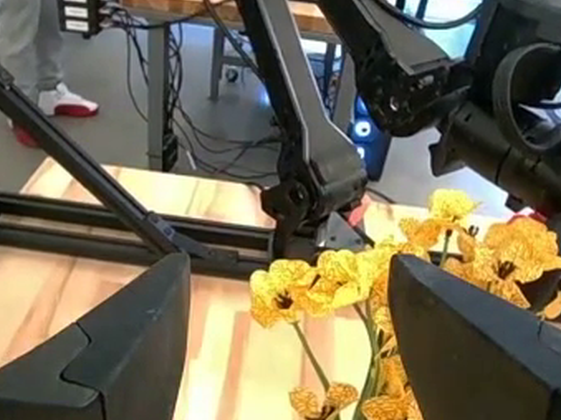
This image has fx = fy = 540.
Camera-to-point at (500, 48) range in cm? Tell me briefly.
That's 36.0 cm.
Find out if the point at (88, 303) is farther than 100 cm from the camera
Yes or no?
No
How far does the point at (9, 195) lie from the point of view of this shot in cm? Tell me briefly.
The point at (9, 195) sits about 62.3 cm away.
If you measured straight from the point at (176, 65) to the point at (88, 303) with a ruler, what would you get in cm? Tell me briefly.
It comes to 124.7 cm.
What distance separates the point at (356, 66) from the camera in cm? Tell me briefly.
It's roughly 43.7 cm from the lens.
Measure the straight-line distance from the point at (210, 210) to the point at (500, 48). (in cm) Tell me briefly.
41.8 cm or so.
